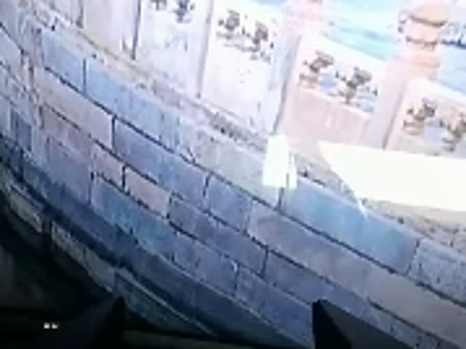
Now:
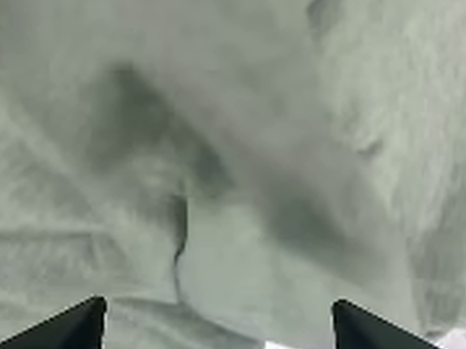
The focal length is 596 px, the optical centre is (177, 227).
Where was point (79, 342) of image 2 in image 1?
on the gripper
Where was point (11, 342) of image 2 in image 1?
on the gripper
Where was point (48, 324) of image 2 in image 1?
on the gripper
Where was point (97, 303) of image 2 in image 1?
on the gripper
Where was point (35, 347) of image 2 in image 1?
on the gripper
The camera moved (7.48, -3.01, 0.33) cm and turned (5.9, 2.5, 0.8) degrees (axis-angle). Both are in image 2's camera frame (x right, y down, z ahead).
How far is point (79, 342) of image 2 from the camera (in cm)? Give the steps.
In image 1: it moves with the camera, so can't triangulate
Estimated depth: about 14.2 cm
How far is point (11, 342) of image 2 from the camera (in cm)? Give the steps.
In image 1: it moves with the camera, so can't triangulate
Estimated depth: about 12.9 cm
